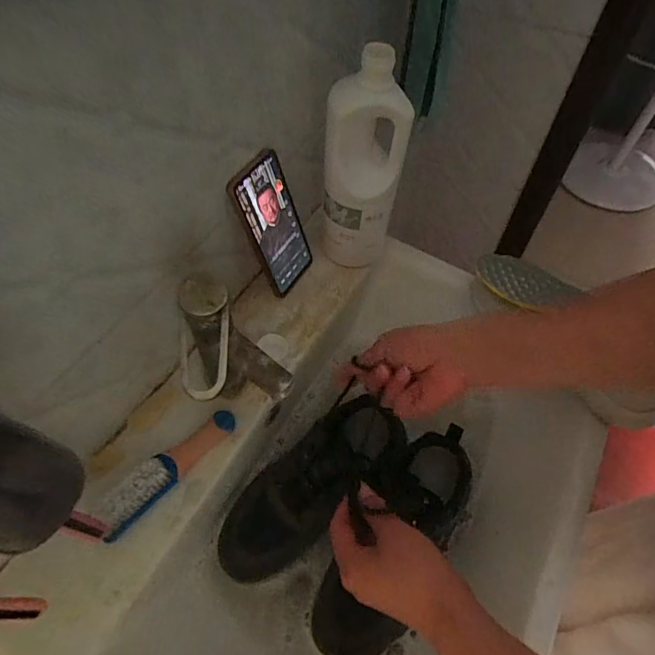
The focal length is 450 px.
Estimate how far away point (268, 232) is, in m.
0.512
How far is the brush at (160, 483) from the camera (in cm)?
44.1
